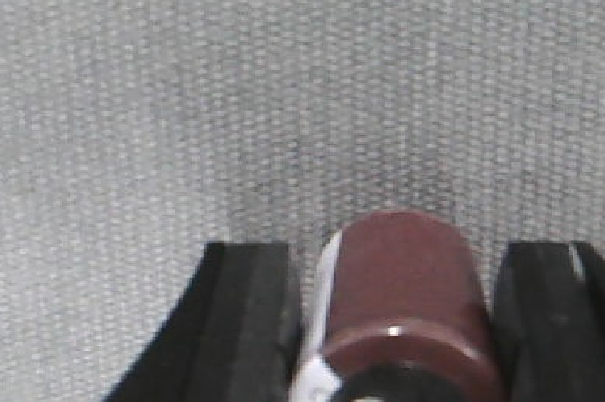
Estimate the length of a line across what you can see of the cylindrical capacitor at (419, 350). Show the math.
Physical size: about 2.3 cm
Edges: (302, 350), (494, 350)
Size in pixels = 494 - 302 = 192 px
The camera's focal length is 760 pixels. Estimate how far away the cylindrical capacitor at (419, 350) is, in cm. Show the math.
Depth = focal length * physical size / size in pixels = 760 * 2.3 / 192 = 9.1 cm
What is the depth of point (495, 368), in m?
0.092
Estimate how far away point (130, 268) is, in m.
0.131
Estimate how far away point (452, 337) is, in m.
0.090
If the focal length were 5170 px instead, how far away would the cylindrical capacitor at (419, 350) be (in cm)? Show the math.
Depth = focal length * physical size / size in pixels = 5170 * 2.3 / 192 = 61.9 cm
